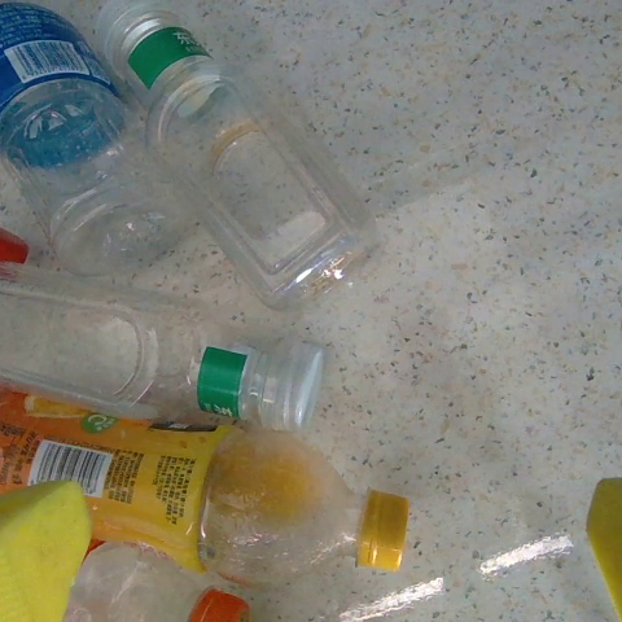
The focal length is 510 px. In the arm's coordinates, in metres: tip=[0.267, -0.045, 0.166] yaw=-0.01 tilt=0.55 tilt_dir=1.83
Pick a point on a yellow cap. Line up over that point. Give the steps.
Yellow cap: pixel (388, 511)
Spot straight below the gripper: (387, 410)
Error right in the picture ≈ 0.002 m
Error up in the picture ≈ -0.037 m
Picture right, in the arm's axes = (cos(yaw), sin(yaw)) = (cos(-0.01), sin(-0.01)) = (1.000, -0.010)
Picture up, in the arm's axes = (-sin(yaw), cos(yaw)) = (0.010, 1.000)
Move = error right × picture right + error up × picture up = 0.002 × (1.000, -0.010) + (-0.037) × (0.010, 1.000) = (0.002, -0.037) m
New position = tip + move = (0.267, -0.045) + (0.002, -0.037) = (0.269, -0.082) m
Distance to move = √(0.002² + (-0.037)²) = 0.037 m
Lined up before moving (within 0.02 m)? 0.037 ≥ 0.02, so no
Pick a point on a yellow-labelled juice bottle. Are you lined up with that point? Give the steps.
Yellow-labelled juice bottle: pixel (253, 508)
Spot straight below the gripper: (387, 410)
Error right in the picture ≈ -0.050 m
Error up in the picture ≈ -0.032 m
Picture right, in the arm's axes = (cos(yaw), sin(yaw)) = (cos(-0.01), sin(-0.01)) = (1.000, -0.010)
Picture up, in the arm's axes = (-sin(yaw), cos(yaw)) = (0.010, 1.000)
Move = error right × picture right + error up × picture up = -0.050 × (1.000, -0.010) + (-0.032) × (0.010, 1.000) = (-0.050, -0.032) m
New position = tip + move = (0.267, -0.045) + (-0.050, -0.032) = (0.217, -0.077) m
Distance to move = √((-0.050)² + (-0.032)²) = 0.059 m
Lined up (within 0.02 m)? 0.059 ≥ 0.02, so no
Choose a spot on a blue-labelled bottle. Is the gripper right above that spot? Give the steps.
Blue-labelled bottle: pixel (39, 91)
Spot straight below the gripper: (387, 410)
Error right in the picture ≈ -0.144 m
Error up in the picture ≈ 0.144 m
Picture right, in the arm's axes = (cos(yaw), sin(yaw)) = (cos(-0.01), sin(-0.01)) = (1.000, -0.010)
Picture up, in the arm's axes = (-sin(yaw), cos(yaw)) = (0.010, 1.000)
Move = error right × picture right + error up × picture up = -0.144 × (1.000, -0.010) + 0.144 × (0.010, 1.000) = (-0.143, 0.145) m
New position = tip + move = (0.267, -0.045) + (-0.143, 0.145) = (0.124, 0.100) m
Distance to move = √((-0.143)² + 0.145²) = 0.204 m
Lined up (within 0.02 m)? 0.204 ≥ 0.02, so no
